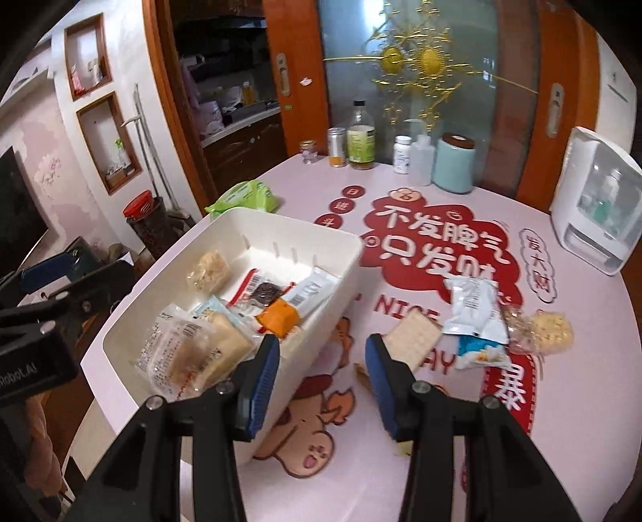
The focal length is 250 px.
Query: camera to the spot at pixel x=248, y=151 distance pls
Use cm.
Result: 144.7 cm
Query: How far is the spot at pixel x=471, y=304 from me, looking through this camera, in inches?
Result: 10.6 in
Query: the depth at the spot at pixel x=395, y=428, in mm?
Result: 62 mm
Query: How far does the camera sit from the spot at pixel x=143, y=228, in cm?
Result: 108.1 cm
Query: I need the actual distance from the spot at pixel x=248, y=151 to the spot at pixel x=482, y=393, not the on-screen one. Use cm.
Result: 171.0 cm
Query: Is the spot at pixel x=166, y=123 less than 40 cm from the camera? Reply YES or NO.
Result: NO
